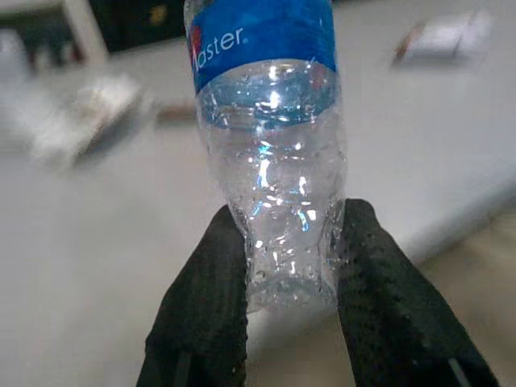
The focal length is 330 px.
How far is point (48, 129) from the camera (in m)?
0.331
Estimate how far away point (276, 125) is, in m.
0.091
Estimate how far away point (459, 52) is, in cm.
38.7
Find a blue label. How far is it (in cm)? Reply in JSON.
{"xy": [234, 34], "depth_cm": 8.9}
